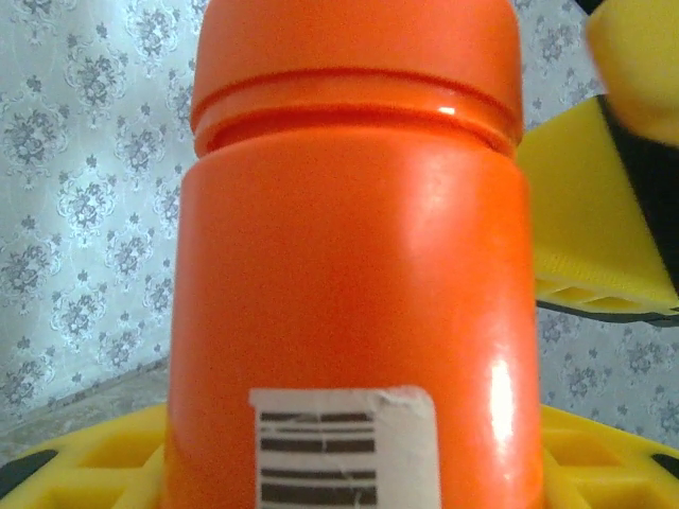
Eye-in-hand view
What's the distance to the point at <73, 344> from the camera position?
18.9 inches
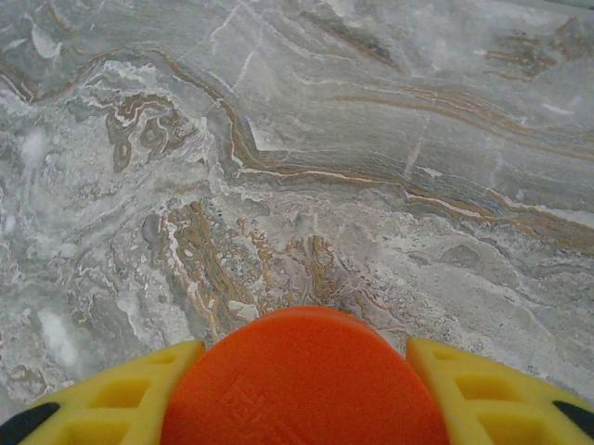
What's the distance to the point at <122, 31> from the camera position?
8.8 inches
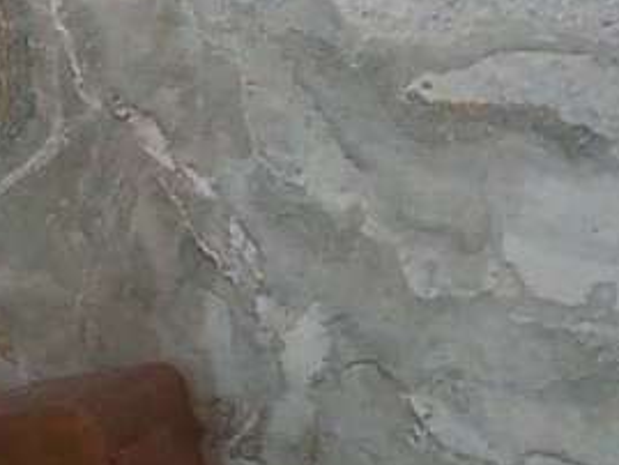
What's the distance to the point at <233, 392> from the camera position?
4.4 inches
